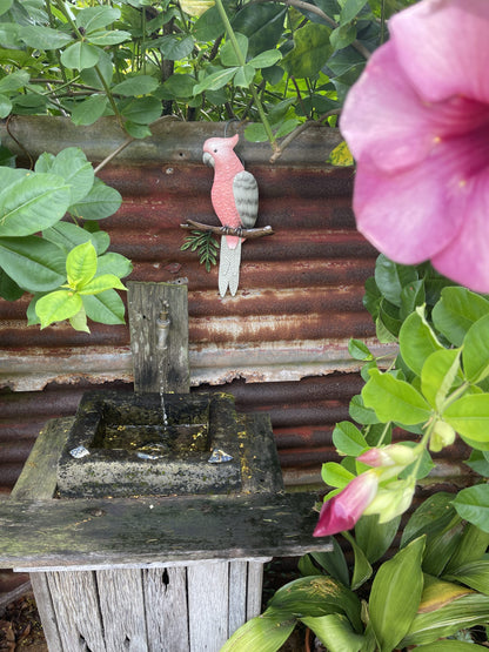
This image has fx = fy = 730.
The fountain basin at (152,445) sits 1.48 m from the camera.
From where the picture was taken, the weathered wooden plank at (147,337) is about 1.52 m away.
The picture puts point (131,411) at a depth of 1.51 m.
The estimated depth of the metal branch perch at (228,229) from the camera is 1.47 m.
Between point (166,277) and point (111,532), the one that comes first in depth is point (111,532).
The depth of point (239,300) is 1.57 m.
The distance of the weathered wooden plank at (147,337) from the metal branch perch at (228,229) is about 0.28 m.
Taking depth into account, point (131,411) and the fountain basin at (152,445) are 0.08 m apart.
